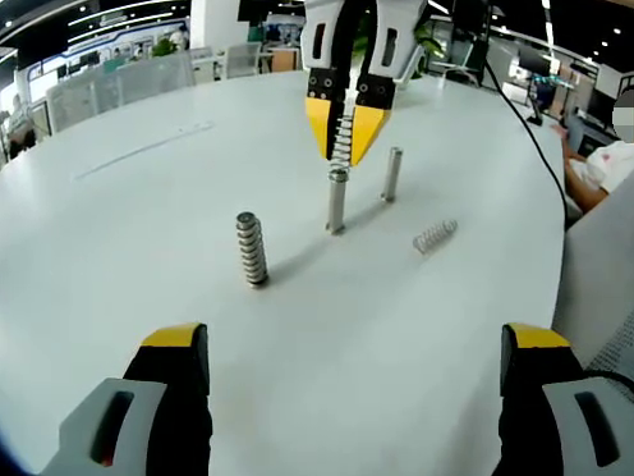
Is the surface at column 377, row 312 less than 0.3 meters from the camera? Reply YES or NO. YES.
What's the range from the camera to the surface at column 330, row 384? Approx. 13.6 centimeters.
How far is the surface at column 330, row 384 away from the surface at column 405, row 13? Approx. 22.2 centimeters.
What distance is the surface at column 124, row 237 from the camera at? Approx. 22.0 centimeters.
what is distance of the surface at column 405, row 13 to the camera Approx. 11.5 centimeters.
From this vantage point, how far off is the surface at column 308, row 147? Approx. 37.9 centimeters.
